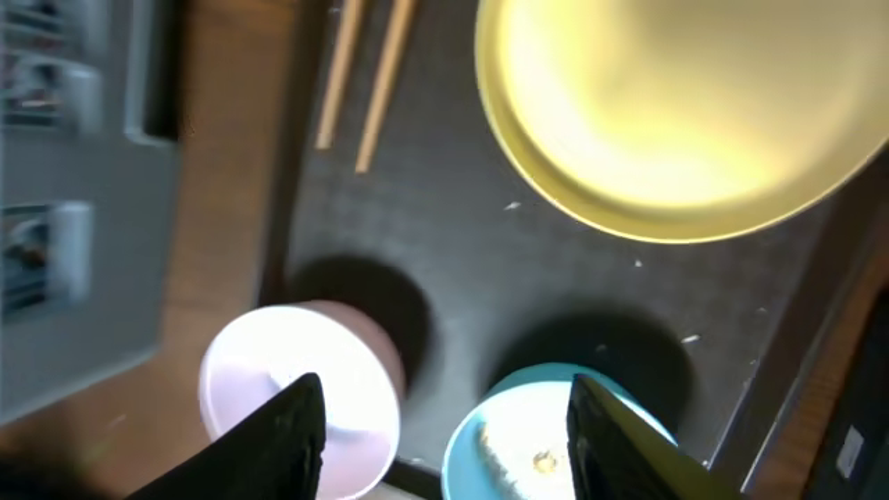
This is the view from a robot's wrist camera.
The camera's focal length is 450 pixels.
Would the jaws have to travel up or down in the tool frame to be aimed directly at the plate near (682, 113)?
up
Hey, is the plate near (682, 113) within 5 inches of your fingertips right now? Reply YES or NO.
NO
